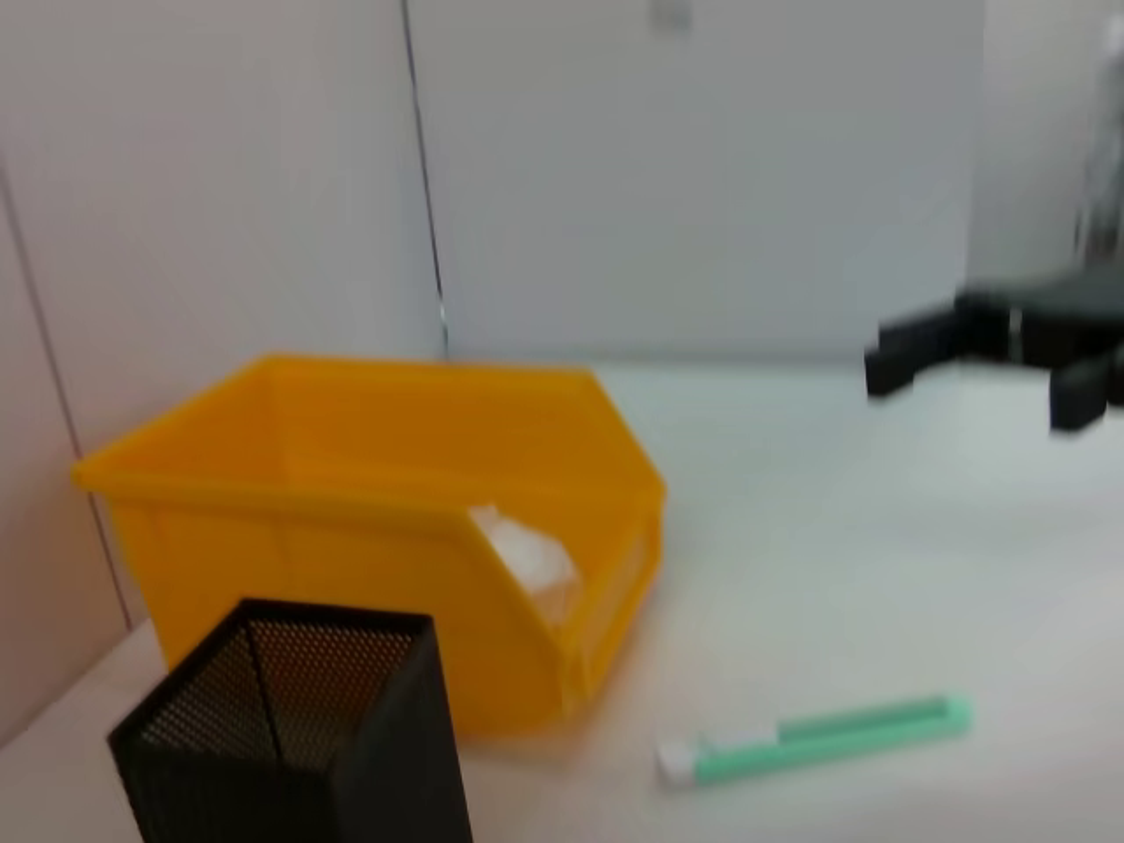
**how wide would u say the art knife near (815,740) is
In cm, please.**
Roughly 1.7 cm.

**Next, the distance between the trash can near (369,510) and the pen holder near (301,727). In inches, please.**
Roughly 3.1 in.

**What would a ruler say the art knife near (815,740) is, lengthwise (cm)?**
Roughly 12.6 cm.

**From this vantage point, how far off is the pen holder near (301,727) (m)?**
Roughly 0.375 m.

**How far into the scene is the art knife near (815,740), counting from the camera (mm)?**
Roughly 413 mm.

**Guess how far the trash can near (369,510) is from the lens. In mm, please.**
Roughly 395 mm.

